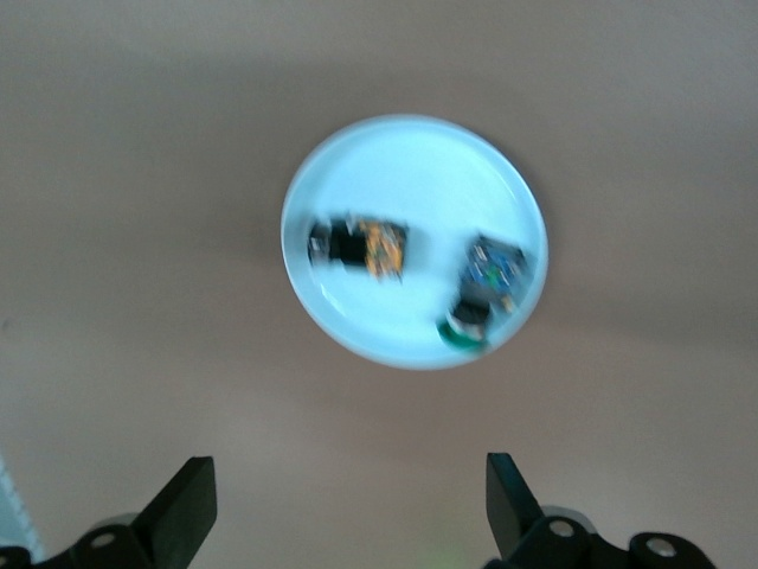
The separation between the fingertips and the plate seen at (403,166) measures 205 mm.
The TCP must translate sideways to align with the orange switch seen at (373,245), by 4 mm right.
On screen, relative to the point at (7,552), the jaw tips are higher.
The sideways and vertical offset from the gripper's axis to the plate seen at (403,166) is 24 mm right and 132 mm up.
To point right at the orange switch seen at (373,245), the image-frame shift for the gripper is up.
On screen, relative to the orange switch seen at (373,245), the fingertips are lower.
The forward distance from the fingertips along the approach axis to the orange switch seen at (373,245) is 153 mm.
